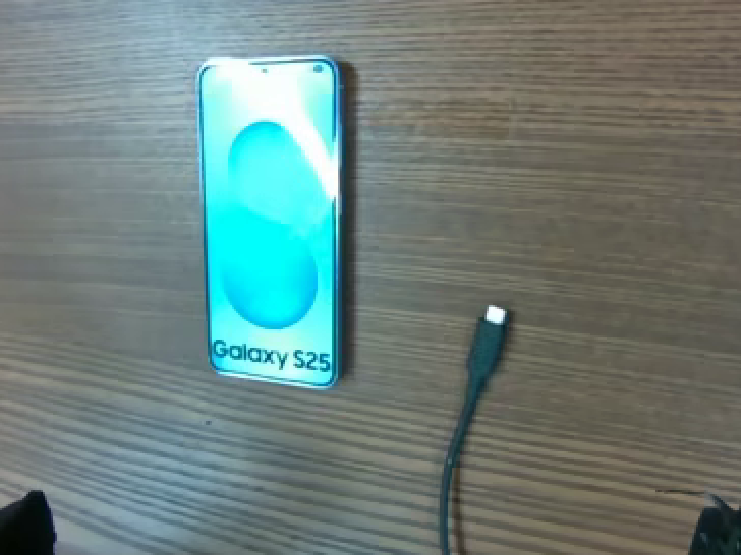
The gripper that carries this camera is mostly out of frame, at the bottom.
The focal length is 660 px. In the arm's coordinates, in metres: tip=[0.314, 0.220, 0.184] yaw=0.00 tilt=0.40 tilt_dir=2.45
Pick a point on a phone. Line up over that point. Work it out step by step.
Phone: at (267, 96)
Going straight down, the gripper lands at: (520, 302)
Gap right in the image ≈ -0.112 m
Gap up in the image ≈ 0.086 m
Image right, in the arm's axes = (cos(yaw), sin(yaw)) = (cos(0.00), sin(0.00)) = (1.000, 0.000)
Image up, in the arm's axes = (-sin(yaw), cos(yaw)) = (0.000, 1.000)
Move = gap right × image right + gap up × image up = -0.112 × (1.000, 0.000) + 0.086 × (0.000, 1.000) = (-0.112, 0.086) m
Goal = tip + move = (0.314, 0.220) + (-0.112, 0.086) = (0.202, 0.306) m
Distance to move = √((-0.112)² + 0.086²) = 0.141 m
Lined up already (within 0.02 m)? 0.141 ≥ 0.02, so no
